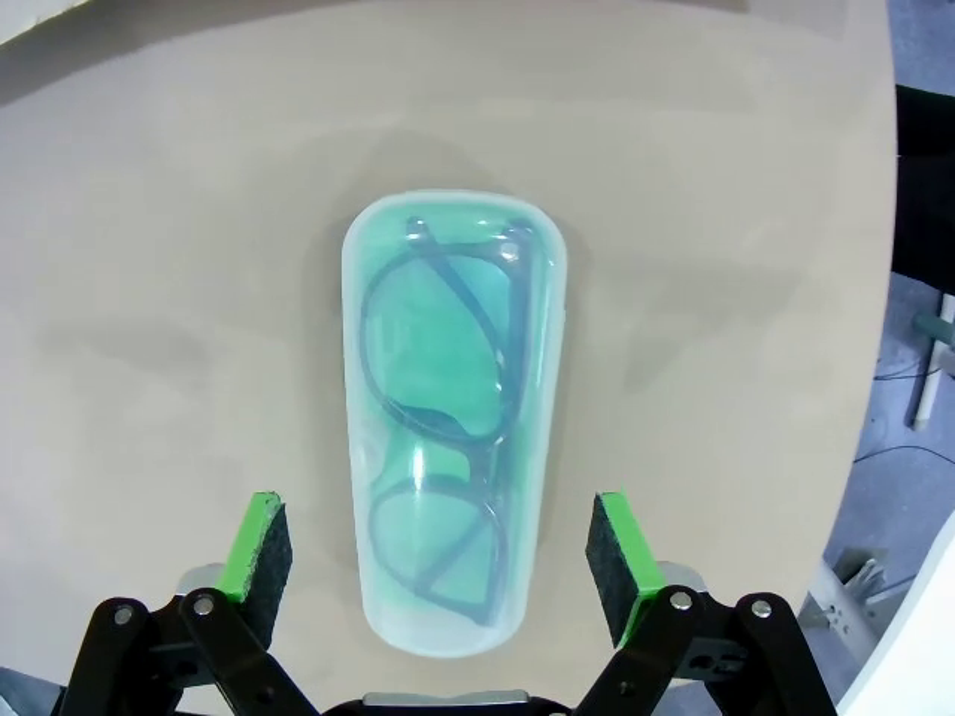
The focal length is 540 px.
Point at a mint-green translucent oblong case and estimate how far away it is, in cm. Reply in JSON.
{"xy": [452, 275], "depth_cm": 14.3}
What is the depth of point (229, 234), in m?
0.153
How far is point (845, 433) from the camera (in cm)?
20.0
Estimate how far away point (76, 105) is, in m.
0.129
